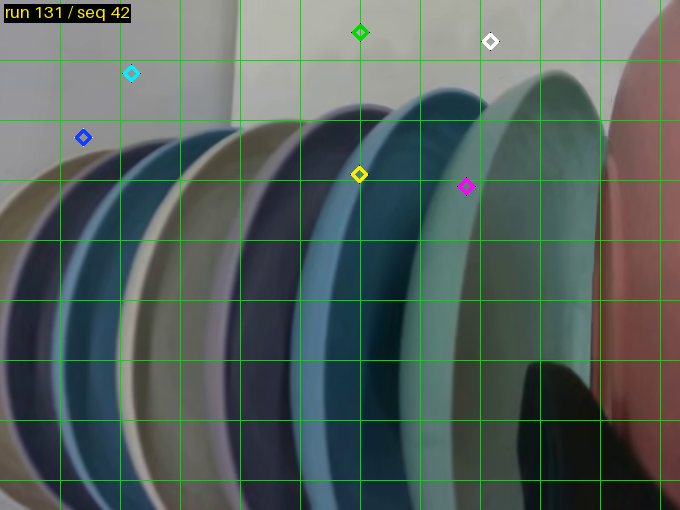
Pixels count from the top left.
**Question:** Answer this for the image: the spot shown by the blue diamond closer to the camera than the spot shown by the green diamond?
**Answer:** No

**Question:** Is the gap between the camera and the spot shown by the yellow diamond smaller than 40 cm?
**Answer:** Yes

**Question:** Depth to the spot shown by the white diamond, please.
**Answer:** Estimated at 38.0 cm.

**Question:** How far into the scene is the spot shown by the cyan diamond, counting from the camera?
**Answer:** Maybe 54.0 cm.

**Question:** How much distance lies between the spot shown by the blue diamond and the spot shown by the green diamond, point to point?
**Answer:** Around 24.4 cm.

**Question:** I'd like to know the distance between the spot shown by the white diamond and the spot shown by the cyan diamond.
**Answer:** It's about 30.7 cm.

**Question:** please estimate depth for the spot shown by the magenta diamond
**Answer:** Its depth is about 19.2 cm.

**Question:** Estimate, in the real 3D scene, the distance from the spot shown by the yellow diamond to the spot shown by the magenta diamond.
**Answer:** Roughly 3.7 cm in a straight line.

